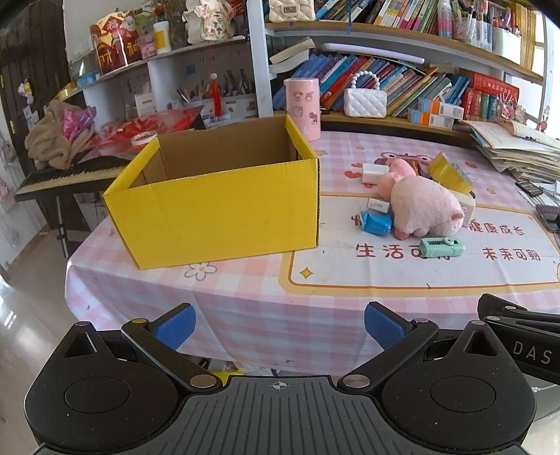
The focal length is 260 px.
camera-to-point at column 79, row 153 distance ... 705 mm.
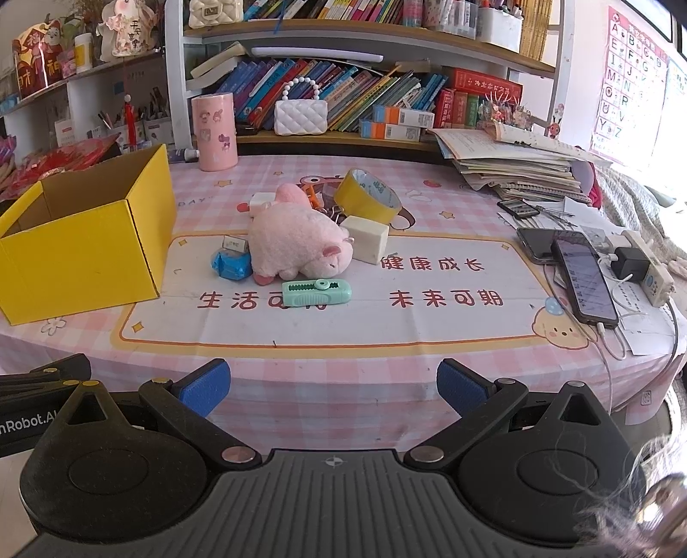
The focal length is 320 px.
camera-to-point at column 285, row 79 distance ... 653 mm.
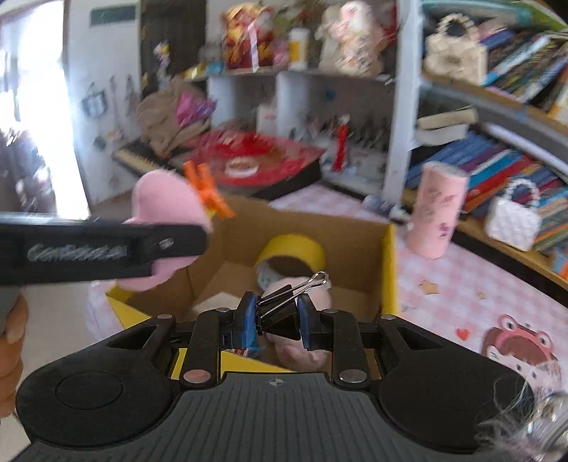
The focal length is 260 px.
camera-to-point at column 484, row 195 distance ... 435 mm.
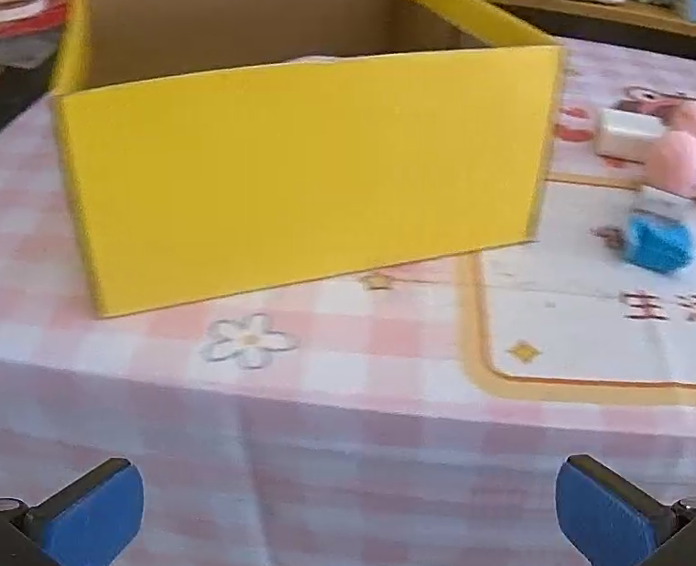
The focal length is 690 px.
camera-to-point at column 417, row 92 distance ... 300 mm.
